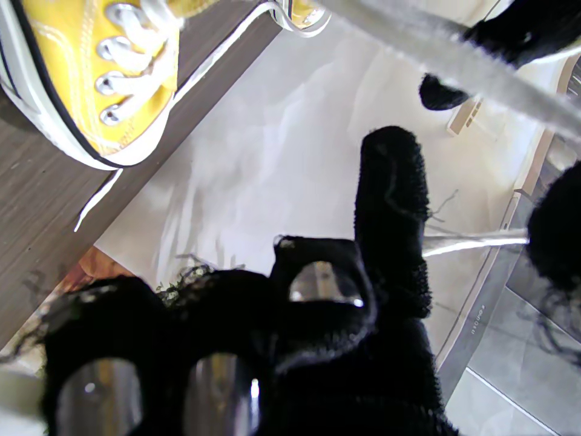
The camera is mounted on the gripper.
distance from camera to the surface at (9, 324) = 36.6 centimeters.
the surface at (510, 279) camera depth = 64.6 centimeters.
farther item, the surface at (284, 144) vs the surface at (144, 418) = The surface at (284, 144).
lens-to-surface at (207, 198) distance = 47.0 centimeters.
